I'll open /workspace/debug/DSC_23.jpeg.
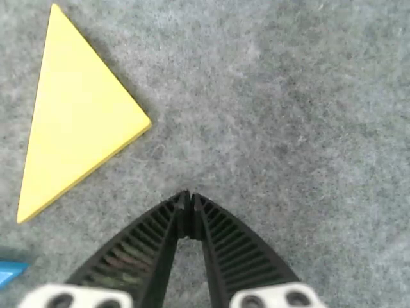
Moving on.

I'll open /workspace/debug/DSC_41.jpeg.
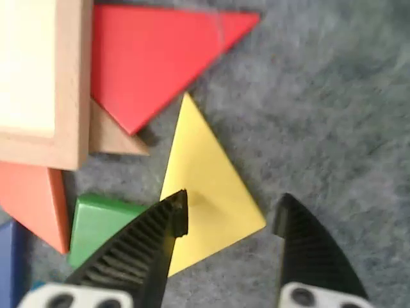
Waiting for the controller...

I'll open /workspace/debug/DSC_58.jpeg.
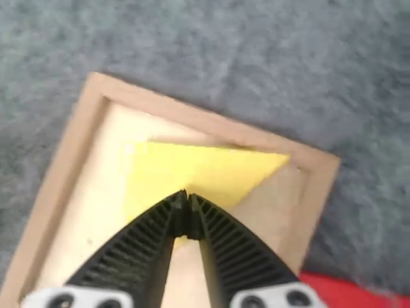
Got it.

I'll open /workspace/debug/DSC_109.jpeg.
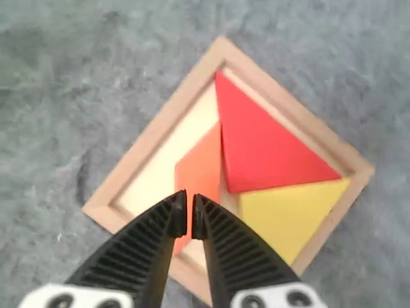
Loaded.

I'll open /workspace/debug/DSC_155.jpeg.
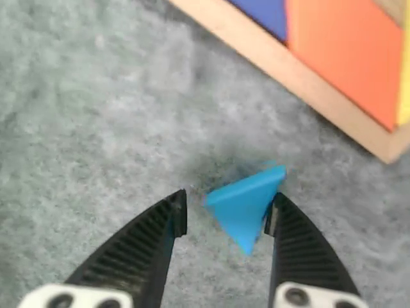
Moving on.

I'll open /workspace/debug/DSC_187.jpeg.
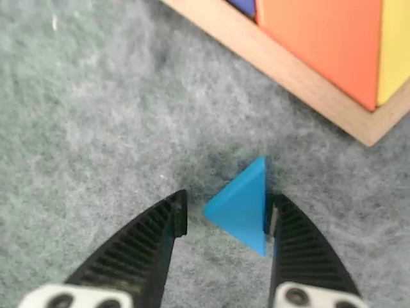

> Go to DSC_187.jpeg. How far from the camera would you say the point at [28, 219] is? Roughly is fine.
131mm
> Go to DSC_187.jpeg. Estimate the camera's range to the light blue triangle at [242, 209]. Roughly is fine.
118mm
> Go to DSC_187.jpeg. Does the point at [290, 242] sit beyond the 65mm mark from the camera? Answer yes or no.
yes
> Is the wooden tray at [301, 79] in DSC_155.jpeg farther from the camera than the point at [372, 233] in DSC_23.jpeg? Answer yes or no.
no
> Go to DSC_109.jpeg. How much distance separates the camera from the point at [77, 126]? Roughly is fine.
163mm
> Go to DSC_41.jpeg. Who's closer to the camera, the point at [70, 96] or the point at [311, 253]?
the point at [311, 253]
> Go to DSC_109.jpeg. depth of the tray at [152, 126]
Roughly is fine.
161mm
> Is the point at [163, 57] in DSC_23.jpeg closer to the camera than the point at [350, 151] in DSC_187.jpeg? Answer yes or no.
no
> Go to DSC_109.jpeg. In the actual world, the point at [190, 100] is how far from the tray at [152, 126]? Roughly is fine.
26mm
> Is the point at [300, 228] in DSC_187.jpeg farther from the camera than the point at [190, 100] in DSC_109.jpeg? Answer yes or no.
no
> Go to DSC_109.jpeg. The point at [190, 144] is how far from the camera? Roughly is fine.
168mm
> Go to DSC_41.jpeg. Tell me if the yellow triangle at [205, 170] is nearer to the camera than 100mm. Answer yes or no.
no
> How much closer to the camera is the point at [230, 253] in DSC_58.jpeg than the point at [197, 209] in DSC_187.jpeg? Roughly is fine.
33mm
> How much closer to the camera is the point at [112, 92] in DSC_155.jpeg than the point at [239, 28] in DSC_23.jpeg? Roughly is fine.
31mm
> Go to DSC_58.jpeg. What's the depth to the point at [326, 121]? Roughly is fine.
129mm
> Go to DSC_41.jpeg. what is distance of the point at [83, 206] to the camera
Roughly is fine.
129mm
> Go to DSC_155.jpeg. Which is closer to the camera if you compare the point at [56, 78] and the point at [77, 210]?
the point at [56, 78]
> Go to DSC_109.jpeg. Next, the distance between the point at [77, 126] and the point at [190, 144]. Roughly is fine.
64mm
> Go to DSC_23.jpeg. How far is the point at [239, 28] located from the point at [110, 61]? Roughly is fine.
63mm
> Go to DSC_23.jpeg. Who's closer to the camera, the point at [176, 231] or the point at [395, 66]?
the point at [176, 231]
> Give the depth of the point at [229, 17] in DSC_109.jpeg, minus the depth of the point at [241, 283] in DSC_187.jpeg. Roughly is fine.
33mm
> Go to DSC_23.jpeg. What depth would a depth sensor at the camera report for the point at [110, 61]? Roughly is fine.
135mm
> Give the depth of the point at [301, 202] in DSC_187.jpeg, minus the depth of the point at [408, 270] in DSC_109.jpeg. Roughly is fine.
-61mm
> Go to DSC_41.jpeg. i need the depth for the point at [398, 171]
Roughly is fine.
130mm
